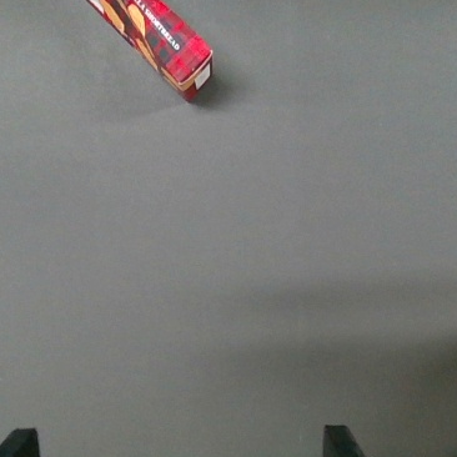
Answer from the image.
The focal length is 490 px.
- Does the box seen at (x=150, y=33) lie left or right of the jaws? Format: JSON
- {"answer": "left"}
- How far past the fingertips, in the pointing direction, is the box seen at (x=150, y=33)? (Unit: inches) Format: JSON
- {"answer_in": 12.0}
